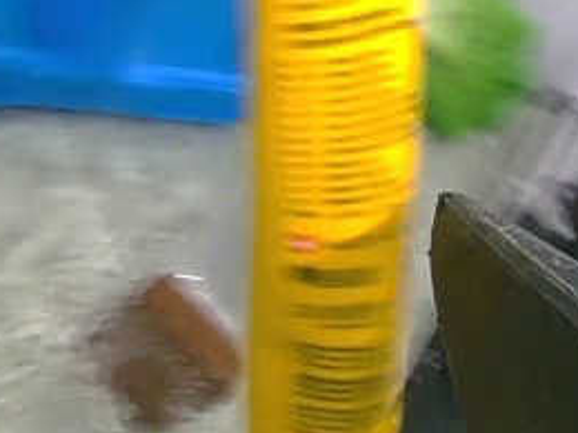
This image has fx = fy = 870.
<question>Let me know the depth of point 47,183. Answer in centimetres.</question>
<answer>roughly 46.7 centimetres</answer>
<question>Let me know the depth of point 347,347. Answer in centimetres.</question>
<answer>roughly 15.9 centimetres</answer>
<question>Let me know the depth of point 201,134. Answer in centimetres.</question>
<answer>roughly 55.0 centimetres</answer>
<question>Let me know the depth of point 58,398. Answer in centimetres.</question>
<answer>roughly 42.0 centimetres</answer>
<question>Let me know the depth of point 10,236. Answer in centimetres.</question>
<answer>roughly 44.1 centimetres</answer>
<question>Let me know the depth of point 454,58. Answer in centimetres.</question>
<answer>roughly 64.4 centimetres</answer>
